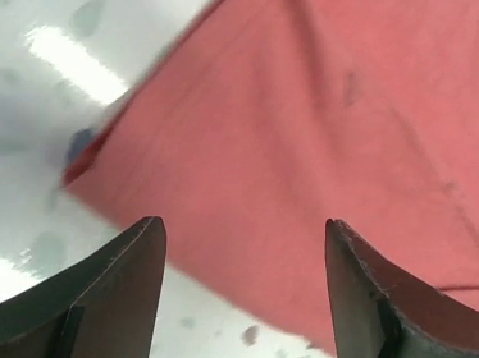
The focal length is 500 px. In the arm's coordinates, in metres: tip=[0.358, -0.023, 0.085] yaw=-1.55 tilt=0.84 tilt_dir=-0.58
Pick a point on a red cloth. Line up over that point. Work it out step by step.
Red cloth: at (420, 72)
Where the gripper would land: (155, 178)
Gap right in the image ≈ 0.163 m
Gap up in the image ≈ 0.043 m
Image right, in the arm's axes = (cos(yaw), sin(yaw)) = (cos(-1.55), sin(-1.55)) = (0.021, -1.000)
Image up, in the arm's axes = (-sin(yaw), cos(yaw)) = (1.000, 0.021)
Move = gap right * image right + gap up * image up = 0.163 * (0.021, -1.000) + 0.043 * (1.000, 0.021) = (0.046, -0.162) m
New position = tip + move = (0.358, -0.023) + (0.046, -0.162) = (0.404, -0.185) m
Length of the move = sqrt(0.046^2 + (-0.162)^2) = 0.168 m
Lined up before moving (within 0.02 m)? 0.168 >= 0.02, so no
